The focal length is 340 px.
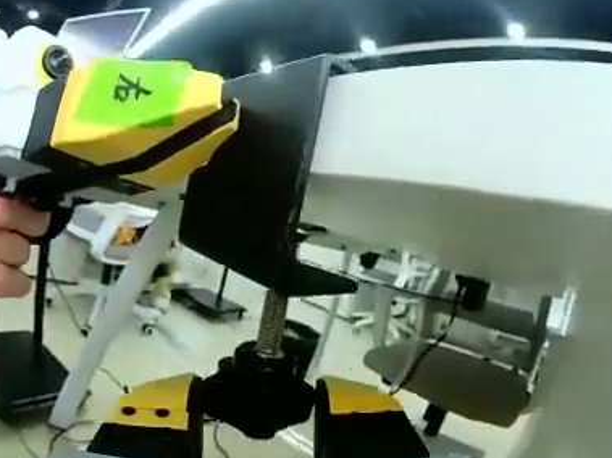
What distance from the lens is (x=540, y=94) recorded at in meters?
0.041

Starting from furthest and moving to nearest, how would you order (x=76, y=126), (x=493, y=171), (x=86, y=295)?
(x=86, y=295), (x=76, y=126), (x=493, y=171)

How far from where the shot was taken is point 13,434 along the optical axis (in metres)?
0.502

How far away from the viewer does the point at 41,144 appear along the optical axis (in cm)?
7.2

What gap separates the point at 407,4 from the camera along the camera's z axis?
2.496 metres

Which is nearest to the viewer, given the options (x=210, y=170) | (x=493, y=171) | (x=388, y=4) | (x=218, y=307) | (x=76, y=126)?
(x=493, y=171)

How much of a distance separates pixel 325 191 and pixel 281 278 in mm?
22

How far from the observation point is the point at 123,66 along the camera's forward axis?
0.073 metres

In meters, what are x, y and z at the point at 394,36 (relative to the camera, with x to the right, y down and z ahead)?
(0.964, -1.943, 3.013)

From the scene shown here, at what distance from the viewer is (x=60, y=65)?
0.126 metres

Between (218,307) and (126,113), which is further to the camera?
(218,307)

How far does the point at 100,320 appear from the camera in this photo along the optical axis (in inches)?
25.62

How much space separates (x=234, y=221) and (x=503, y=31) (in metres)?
3.432

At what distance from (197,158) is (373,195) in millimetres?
52

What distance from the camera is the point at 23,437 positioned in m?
0.514

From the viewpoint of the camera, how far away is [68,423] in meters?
0.645

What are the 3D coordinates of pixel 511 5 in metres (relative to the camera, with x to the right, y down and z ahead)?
(1.791, -1.800, 2.005)

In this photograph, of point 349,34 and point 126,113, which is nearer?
point 126,113

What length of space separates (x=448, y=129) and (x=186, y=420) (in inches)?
3.48

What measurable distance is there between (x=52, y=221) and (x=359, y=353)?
2.158 metres

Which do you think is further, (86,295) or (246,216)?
(86,295)

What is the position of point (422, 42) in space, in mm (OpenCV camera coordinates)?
(1221, -1834, 2920)

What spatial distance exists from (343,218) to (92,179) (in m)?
0.085
